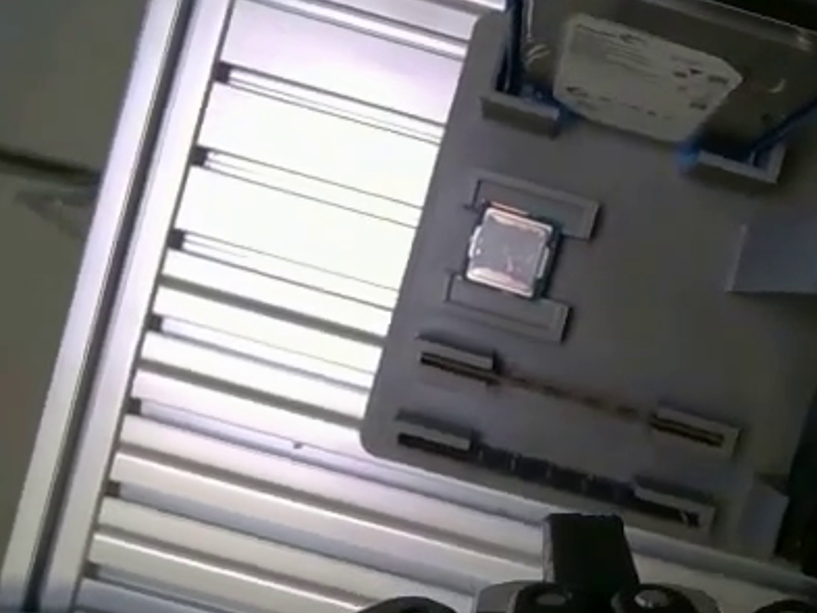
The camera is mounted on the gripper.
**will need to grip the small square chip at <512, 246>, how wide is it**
Approximately 3.6 cm.

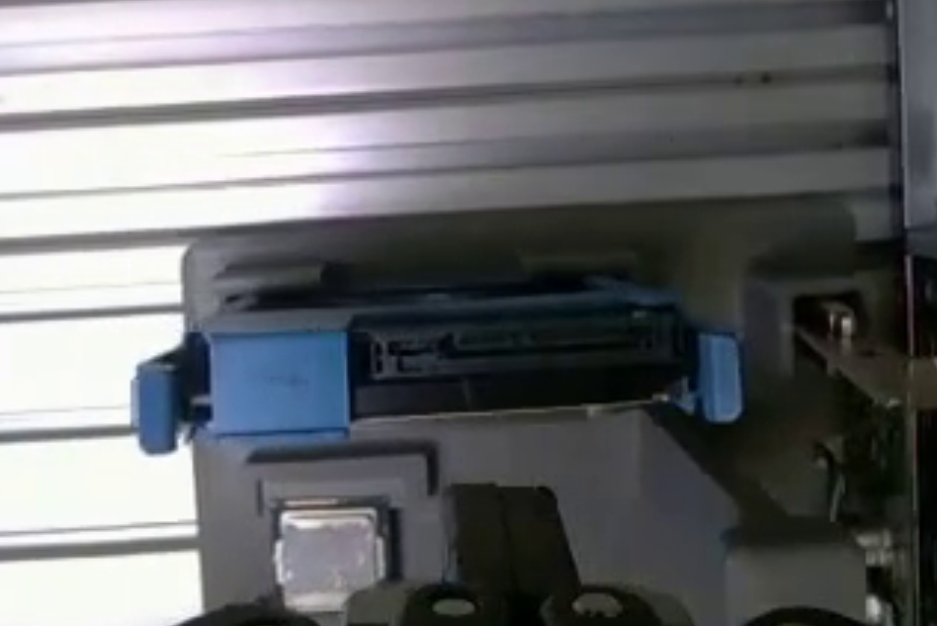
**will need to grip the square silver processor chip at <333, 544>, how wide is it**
Approximately 3.5 cm.

